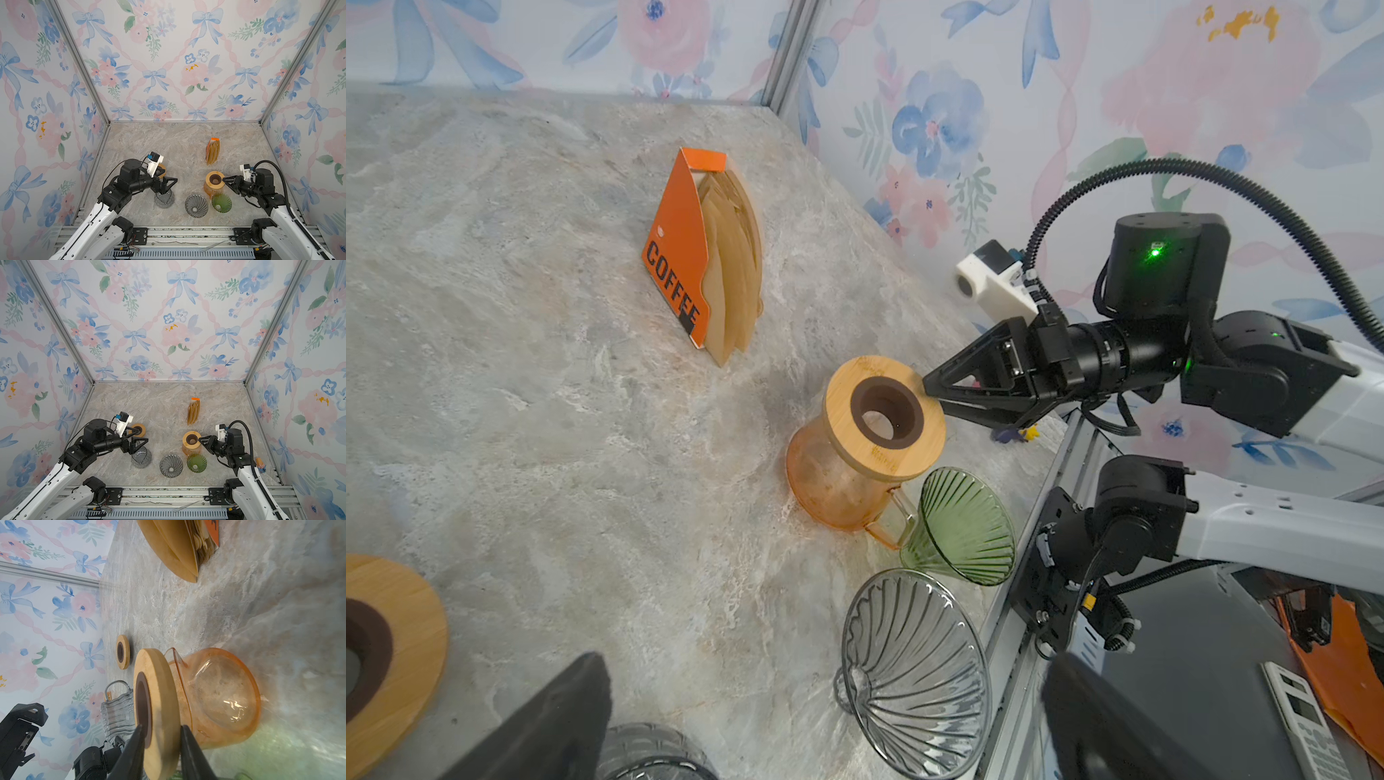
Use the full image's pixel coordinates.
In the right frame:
The lateral correction needed for the filters at [733, 259] is to the left.
In the gripper's forward direction, the gap from the tips to the filters at [733, 259] measures 14 in.
